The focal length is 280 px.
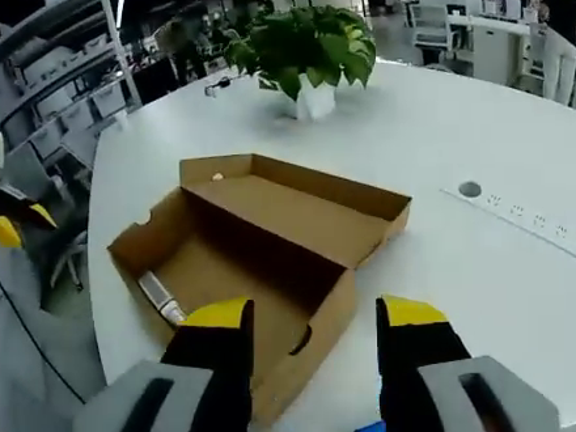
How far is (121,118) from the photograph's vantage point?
114.6 centimetres

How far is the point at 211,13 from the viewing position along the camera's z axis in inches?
186.21

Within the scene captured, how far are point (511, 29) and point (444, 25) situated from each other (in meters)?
0.773

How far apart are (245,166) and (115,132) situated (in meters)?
1.095

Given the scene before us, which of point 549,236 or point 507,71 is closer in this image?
point 549,236

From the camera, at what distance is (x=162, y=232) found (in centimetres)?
39.2

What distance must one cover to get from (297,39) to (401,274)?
49.3cm

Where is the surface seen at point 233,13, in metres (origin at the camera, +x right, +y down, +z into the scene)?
(-1.345, -4.434, 4.877)

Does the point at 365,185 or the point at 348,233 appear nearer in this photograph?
the point at 348,233

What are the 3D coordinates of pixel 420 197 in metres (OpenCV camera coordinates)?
(0.201, -0.025, 0.385)

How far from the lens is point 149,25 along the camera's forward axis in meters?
4.346

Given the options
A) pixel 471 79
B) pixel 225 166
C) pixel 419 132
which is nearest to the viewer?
pixel 225 166

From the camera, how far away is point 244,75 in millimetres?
1262

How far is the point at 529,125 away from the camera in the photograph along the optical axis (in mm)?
434

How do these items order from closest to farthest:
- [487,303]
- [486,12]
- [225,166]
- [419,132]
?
[487,303], [225,166], [419,132], [486,12]

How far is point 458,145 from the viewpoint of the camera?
0.450m

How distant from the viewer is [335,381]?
0.237 metres

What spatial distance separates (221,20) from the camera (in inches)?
192.66

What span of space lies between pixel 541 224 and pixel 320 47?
53.9cm

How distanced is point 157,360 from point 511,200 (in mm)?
545

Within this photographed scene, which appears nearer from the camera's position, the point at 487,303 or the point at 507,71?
the point at 487,303

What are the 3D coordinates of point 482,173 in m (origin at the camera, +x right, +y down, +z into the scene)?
(0.328, -0.063, 0.380)

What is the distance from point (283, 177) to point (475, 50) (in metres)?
2.914
